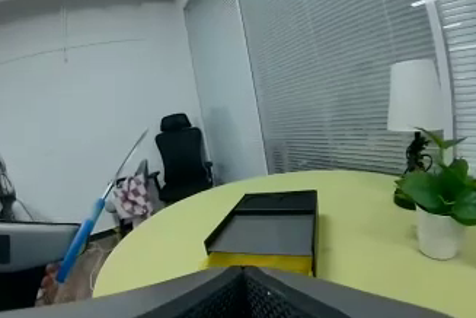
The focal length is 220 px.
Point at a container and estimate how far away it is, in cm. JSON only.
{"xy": [267, 228], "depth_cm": 44.0}
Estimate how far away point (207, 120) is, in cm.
226.2
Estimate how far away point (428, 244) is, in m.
0.310
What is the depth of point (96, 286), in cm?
38.5
